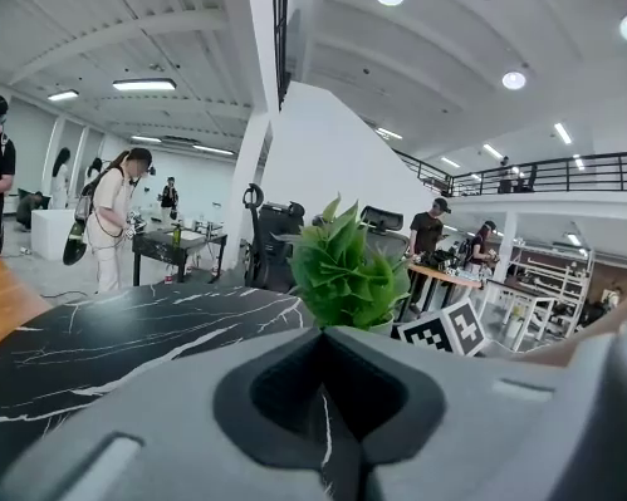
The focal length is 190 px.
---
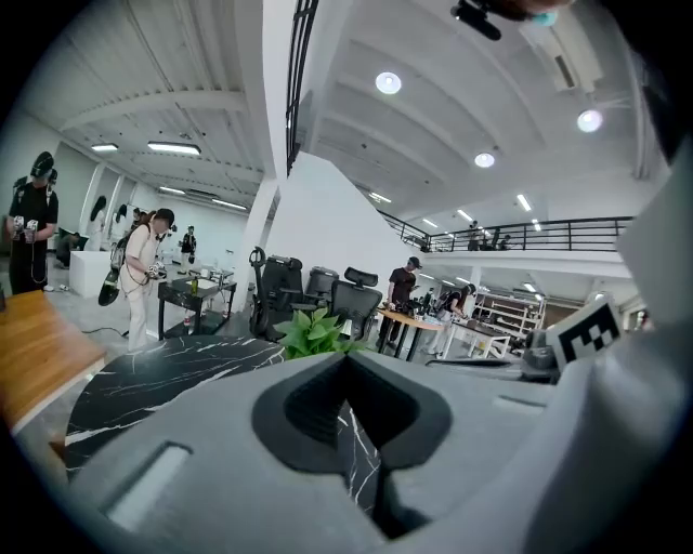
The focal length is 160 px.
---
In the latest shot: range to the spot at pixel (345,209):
12.5 feet.
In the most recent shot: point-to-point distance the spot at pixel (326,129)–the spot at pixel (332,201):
11.0 feet.
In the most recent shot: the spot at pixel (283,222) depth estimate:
11.0 feet.
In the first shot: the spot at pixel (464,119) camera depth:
14.7 feet.
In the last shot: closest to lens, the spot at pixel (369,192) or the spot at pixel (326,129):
The spot at pixel (326,129).
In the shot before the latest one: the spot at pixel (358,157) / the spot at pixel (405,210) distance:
4.9 feet.
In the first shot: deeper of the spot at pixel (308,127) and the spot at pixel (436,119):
The spot at pixel (436,119).
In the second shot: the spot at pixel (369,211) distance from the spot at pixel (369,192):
16.2 feet.
